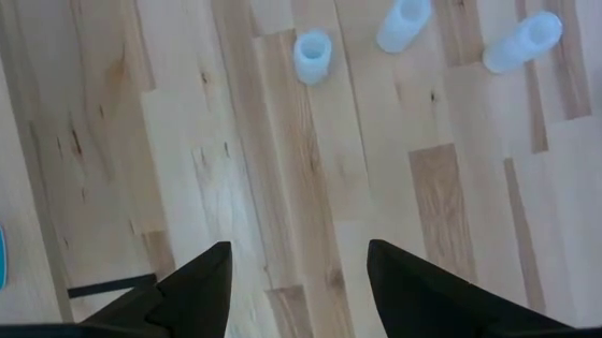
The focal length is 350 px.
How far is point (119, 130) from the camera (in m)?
0.376
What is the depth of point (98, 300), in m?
0.390
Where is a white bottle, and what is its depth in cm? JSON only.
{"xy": [535, 37], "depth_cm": 28.2}
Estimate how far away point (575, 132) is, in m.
0.340
